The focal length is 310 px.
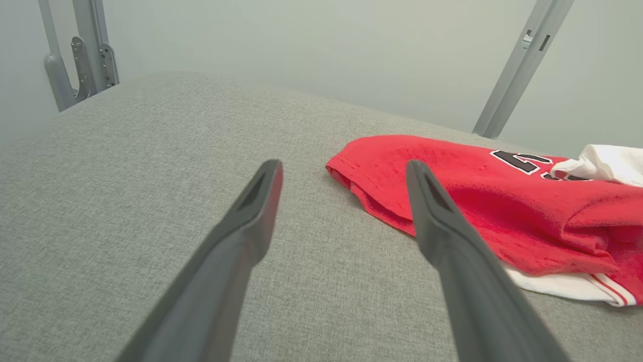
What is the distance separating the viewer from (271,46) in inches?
28.07

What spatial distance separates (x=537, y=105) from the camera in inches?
27.65

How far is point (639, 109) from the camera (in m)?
0.660

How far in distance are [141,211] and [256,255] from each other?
0.195 m

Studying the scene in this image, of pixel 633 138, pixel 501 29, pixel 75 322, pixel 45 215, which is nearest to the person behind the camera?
pixel 75 322

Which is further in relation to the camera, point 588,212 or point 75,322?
point 588,212

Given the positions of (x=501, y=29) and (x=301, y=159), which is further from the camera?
(x=501, y=29)

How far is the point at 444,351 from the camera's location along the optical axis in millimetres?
198

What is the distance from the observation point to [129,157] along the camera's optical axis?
11.17 inches

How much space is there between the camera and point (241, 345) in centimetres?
18.6

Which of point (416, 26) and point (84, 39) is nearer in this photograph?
point (416, 26)

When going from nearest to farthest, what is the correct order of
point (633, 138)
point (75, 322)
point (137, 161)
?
point (75, 322) < point (137, 161) < point (633, 138)

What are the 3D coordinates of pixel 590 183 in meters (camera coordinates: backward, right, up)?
(-0.253, 0.228, -0.003)

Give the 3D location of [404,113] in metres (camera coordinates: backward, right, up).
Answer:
(-0.759, 0.207, 0.168)

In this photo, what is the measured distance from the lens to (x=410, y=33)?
646mm

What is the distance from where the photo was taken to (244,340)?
0.615ft

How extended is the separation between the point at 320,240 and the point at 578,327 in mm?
197

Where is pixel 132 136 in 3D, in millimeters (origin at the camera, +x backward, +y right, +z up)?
(-309, -187, 44)

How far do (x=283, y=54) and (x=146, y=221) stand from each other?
1.930ft

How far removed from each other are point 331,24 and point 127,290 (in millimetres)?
638

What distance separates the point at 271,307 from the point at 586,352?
8.50 inches

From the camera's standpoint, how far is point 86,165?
27.0cm

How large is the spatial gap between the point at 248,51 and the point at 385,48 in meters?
0.325
